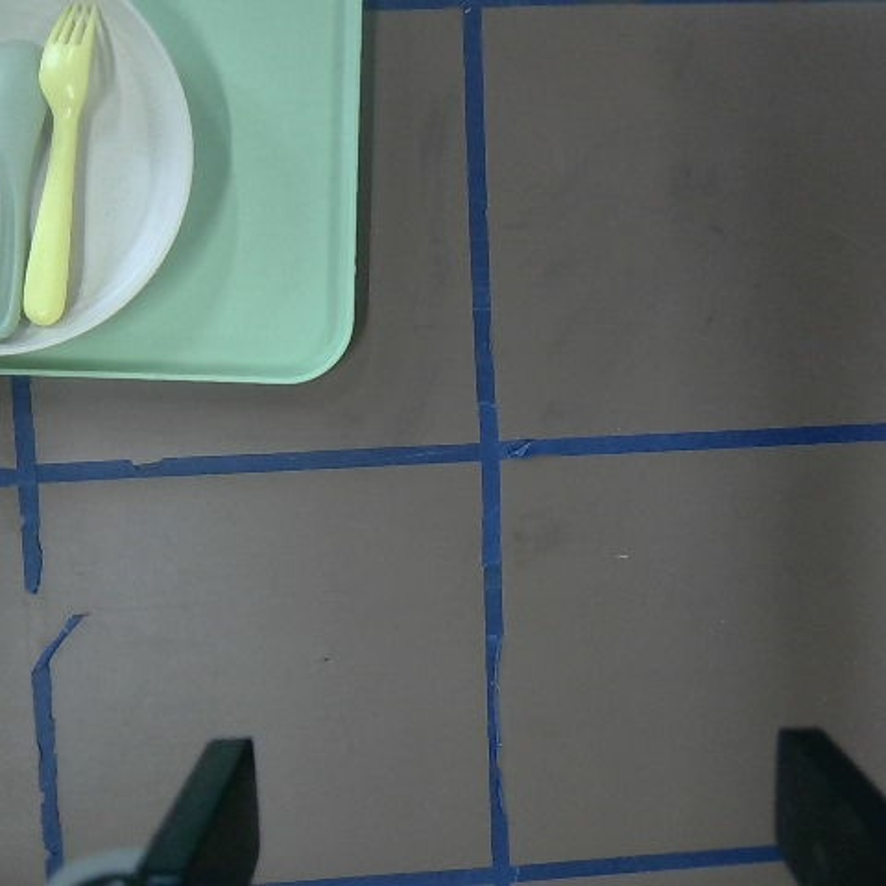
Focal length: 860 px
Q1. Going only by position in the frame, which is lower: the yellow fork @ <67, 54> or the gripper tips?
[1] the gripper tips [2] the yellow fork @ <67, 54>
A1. 1

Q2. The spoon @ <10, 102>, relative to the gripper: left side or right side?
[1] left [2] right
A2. 1

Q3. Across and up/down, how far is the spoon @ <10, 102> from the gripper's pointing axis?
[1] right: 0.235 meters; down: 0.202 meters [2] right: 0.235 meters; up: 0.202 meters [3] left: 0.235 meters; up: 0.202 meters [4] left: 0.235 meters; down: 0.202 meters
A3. 3

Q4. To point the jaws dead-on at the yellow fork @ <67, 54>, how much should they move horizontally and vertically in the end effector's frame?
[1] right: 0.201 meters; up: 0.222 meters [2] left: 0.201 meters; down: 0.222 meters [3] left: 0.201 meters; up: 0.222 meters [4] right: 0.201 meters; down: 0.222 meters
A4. 3

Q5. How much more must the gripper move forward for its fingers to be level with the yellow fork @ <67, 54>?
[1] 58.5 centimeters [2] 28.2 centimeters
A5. 2

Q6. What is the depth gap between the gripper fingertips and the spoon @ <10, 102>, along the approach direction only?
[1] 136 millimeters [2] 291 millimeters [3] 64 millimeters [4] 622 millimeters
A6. 2

